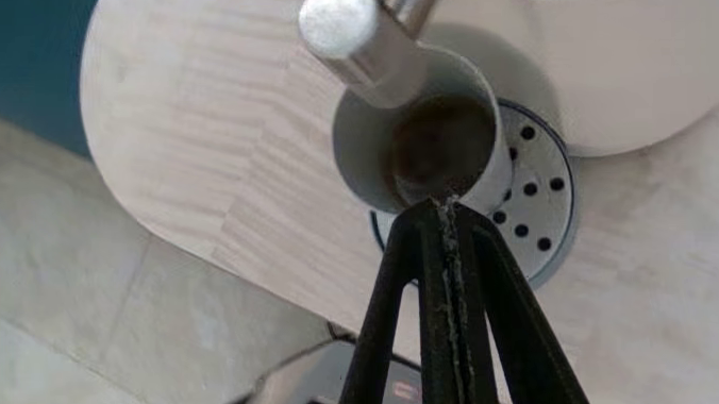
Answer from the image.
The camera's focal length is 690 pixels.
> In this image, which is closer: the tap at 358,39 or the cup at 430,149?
the tap
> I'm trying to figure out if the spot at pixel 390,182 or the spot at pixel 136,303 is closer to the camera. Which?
the spot at pixel 390,182
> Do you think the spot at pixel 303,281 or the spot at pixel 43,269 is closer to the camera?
the spot at pixel 303,281
